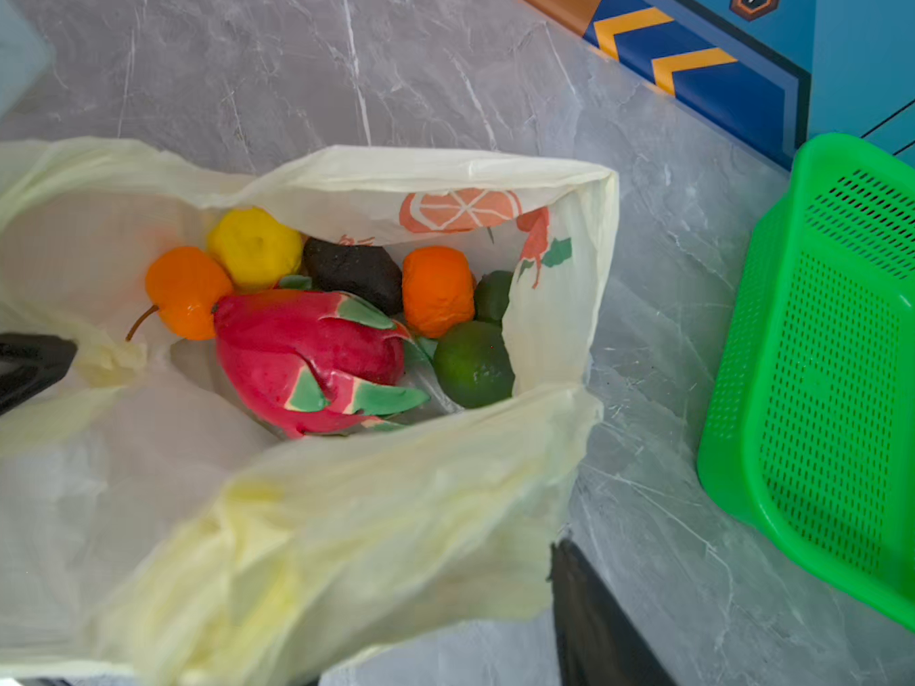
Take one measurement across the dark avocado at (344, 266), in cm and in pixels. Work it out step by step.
True size ≈ 7.7 cm
Opposite edges: (303, 250), (401, 288)
Size in the image = √((401 - 303)² + (288 - 250)²) = 105 px
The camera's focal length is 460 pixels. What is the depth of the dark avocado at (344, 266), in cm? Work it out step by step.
Distance from the camera = focal length · true size / size in the image = 460 · 7.7 / 105 = 33.7 cm
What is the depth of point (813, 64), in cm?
47.8
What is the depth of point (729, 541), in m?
0.382
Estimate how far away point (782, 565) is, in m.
0.384
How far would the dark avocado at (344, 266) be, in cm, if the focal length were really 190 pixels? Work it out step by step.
Distance from the camera = focal length · true size / size in the image = 190 · 7.7 / 105 = 13.9 cm
